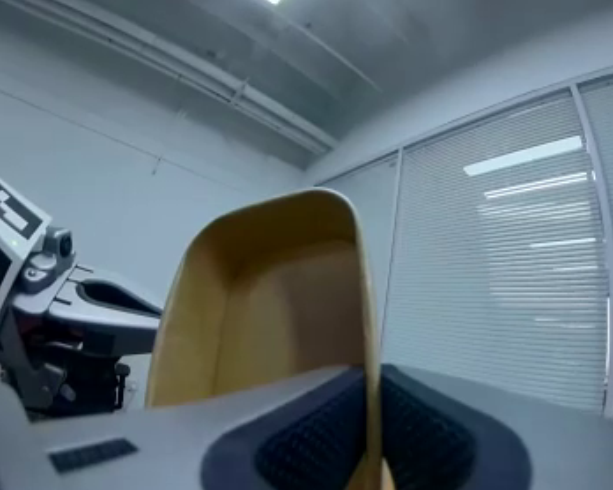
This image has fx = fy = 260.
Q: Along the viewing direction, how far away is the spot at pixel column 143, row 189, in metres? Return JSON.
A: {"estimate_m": 2.03}
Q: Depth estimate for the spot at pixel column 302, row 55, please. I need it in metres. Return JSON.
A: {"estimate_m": 2.15}
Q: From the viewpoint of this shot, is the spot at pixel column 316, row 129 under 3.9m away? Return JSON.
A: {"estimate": true}
